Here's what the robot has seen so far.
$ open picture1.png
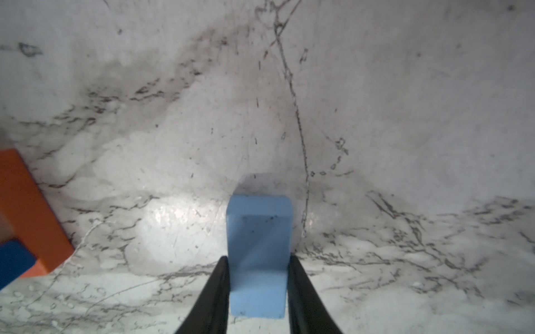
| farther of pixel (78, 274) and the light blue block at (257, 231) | Pixel (78, 274). |
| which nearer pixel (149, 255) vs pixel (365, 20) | Pixel (365, 20). |
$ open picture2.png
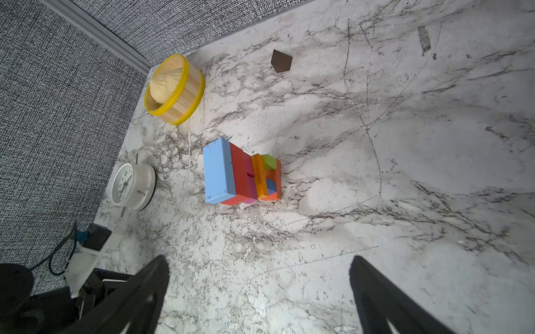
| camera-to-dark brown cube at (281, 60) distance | 35.4 cm. |
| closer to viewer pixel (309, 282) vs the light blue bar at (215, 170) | The light blue bar at (215, 170). |
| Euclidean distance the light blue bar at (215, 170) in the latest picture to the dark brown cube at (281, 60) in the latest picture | 26.2 cm. |
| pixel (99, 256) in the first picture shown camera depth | 10.9 cm. |
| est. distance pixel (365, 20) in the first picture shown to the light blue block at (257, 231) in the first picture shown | 8.6 cm. |
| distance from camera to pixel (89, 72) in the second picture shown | 63.9 cm. |
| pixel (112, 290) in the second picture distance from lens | 29.8 cm. |
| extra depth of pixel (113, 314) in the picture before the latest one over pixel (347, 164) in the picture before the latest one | 4.0 cm. |
